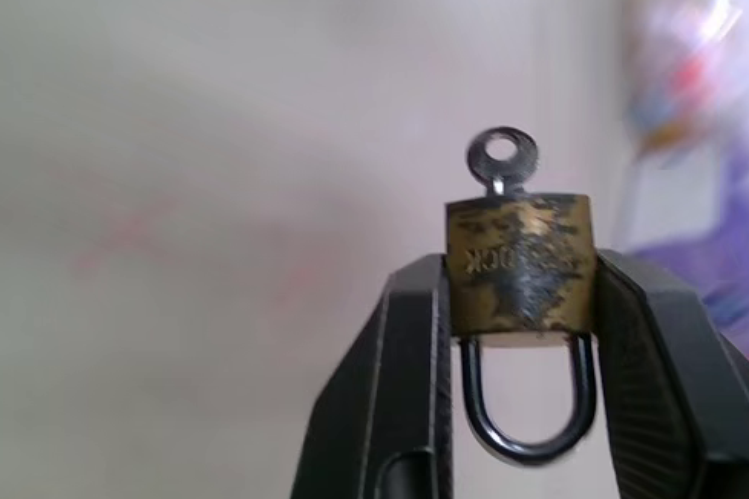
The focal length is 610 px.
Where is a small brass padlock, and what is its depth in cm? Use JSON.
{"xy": [520, 247], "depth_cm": 8.9}
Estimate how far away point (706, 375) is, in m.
0.063
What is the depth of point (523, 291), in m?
0.087
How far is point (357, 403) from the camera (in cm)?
6.5
